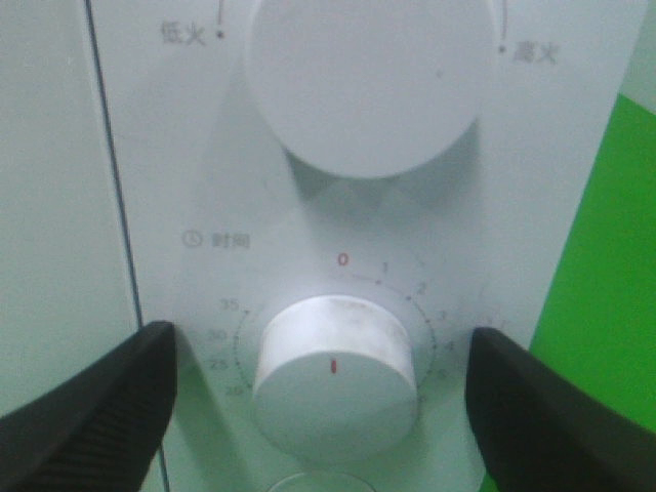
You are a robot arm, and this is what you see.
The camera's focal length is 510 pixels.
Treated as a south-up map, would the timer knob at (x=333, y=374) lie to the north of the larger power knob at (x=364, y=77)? yes
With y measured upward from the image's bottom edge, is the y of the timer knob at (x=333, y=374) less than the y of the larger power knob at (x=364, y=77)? yes
